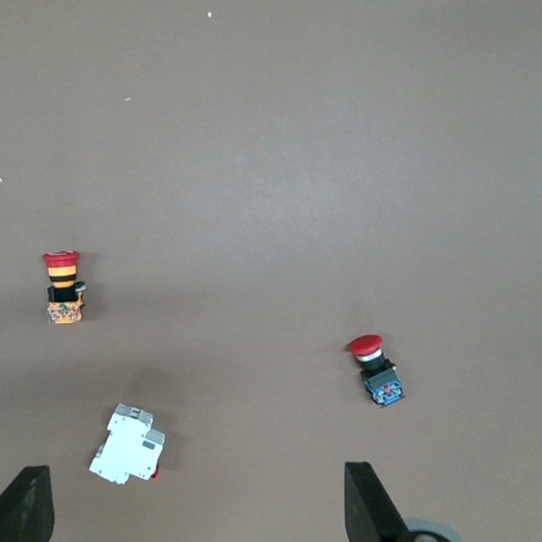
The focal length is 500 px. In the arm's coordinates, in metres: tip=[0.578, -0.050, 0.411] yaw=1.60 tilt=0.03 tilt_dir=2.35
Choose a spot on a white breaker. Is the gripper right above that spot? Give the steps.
White breaker: at (131, 449)
Spot straight below the gripper: (209, 310)
Offset right in the image ≈ -0.089 m
Offset up in the image ≈ -0.150 m
Image right, in the arm's axes = (cos(yaw), sin(yaw)) = (cos(1.60), sin(1.60)) = (-0.029, 1.000)
Image up, in the arm's axes = (-sin(yaw), cos(yaw)) = (-1.000, -0.029)
Move = offset right * image right + offset up * image up = -0.089 * (-0.029, 1.000) + (-0.150) * (-1.000, -0.029) = (0.153, -0.085) m
New position = tip + move = (0.578, -0.050) + (0.153, -0.085) = (0.731, -0.135) m
Distance to move = sqrt(0.153^2 + (-0.085)^2) = 0.175 m
Lined up (within 0.02 m)? 0.175 >= 0.02, so no
